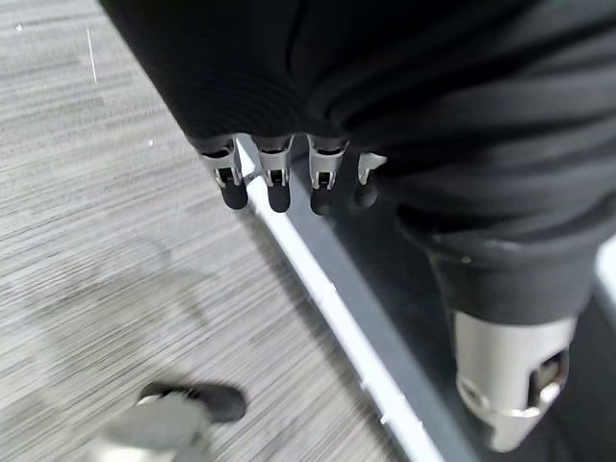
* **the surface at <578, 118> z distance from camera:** 4.4 cm.
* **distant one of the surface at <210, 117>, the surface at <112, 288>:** The surface at <112, 288>.
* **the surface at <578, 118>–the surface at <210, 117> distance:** 8.2 cm.
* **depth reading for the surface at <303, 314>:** 70.8 cm.
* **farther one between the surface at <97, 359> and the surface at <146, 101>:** The surface at <146, 101>.
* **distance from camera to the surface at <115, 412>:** 52.8 cm.
